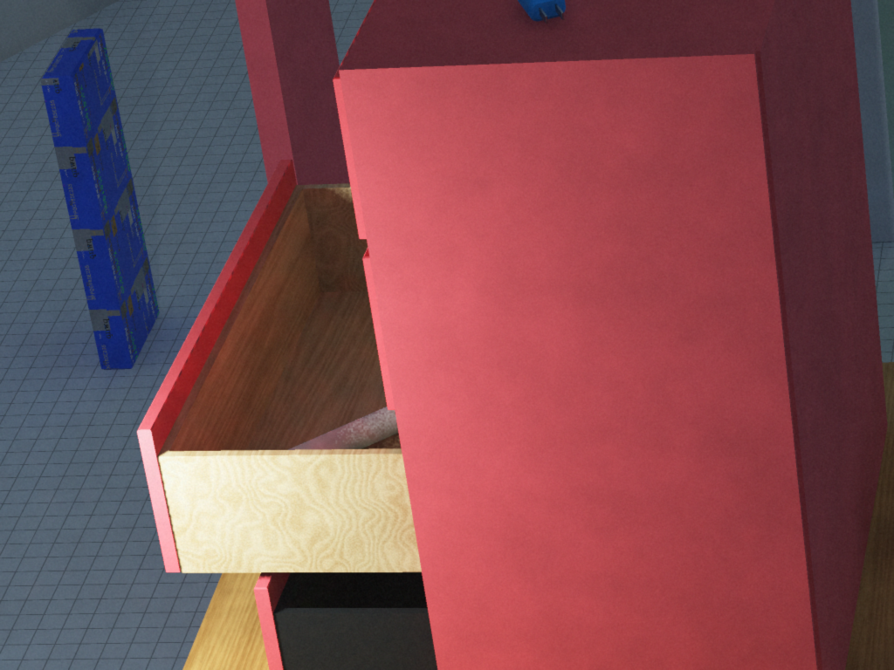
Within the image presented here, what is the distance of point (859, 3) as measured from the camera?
17.392 ft

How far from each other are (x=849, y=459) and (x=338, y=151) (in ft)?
5.61

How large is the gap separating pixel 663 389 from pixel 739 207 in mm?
173

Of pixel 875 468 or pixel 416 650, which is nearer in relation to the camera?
pixel 416 650

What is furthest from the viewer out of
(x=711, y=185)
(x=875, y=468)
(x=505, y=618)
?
(x=875, y=468)

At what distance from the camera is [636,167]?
257.8 cm

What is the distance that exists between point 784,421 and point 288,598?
48.1cm

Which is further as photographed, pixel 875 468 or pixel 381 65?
pixel 875 468

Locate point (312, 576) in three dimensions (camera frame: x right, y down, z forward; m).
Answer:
(-0.115, 0.207, 2.968)

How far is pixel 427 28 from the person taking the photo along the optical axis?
2.63 metres

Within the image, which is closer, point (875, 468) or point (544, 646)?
point (544, 646)

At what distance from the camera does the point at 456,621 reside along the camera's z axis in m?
2.82

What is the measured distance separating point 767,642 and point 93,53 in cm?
276.9

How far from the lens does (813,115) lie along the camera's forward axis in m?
2.79

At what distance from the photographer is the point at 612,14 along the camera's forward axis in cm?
261.0

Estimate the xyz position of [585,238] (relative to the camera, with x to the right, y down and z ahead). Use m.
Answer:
(0.105, -0.073, 2.617)

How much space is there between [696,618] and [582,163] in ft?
1.35

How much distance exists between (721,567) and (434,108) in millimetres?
447

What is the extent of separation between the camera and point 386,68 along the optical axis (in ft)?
8.46

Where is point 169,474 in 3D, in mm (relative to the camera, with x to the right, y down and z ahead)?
(-226, 114, 2829)

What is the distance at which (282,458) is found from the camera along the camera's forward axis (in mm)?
2799

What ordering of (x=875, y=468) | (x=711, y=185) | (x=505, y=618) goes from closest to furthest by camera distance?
(x=711, y=185), (x=505, y=618), (x=875, y=468)

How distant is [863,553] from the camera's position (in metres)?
3.06
